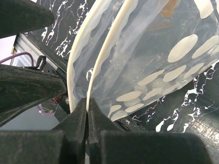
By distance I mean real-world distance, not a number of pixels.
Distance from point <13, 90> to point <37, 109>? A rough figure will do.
About 51 cm
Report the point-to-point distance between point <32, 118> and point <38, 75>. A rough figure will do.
About 54 cm
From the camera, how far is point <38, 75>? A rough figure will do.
About 9 cm
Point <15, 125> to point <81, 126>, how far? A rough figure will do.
About 68 cm
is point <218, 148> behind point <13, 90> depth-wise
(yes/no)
Yes
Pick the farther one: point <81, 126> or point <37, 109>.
Point <37, 109>
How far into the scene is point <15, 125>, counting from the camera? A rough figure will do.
About 64 cm
